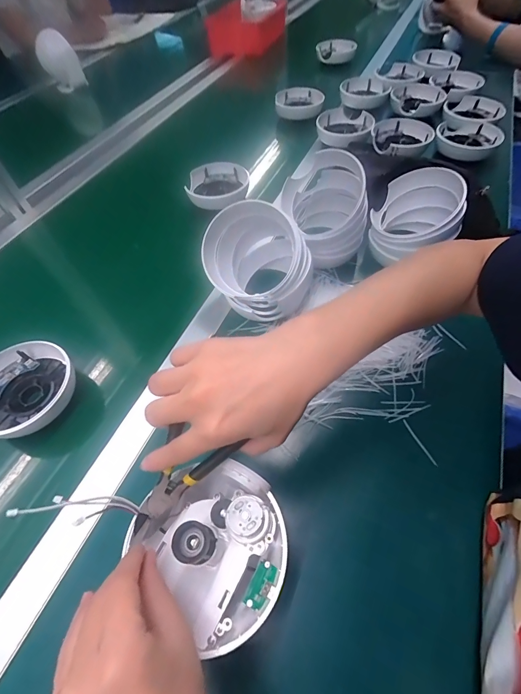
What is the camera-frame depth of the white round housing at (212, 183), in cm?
60.1
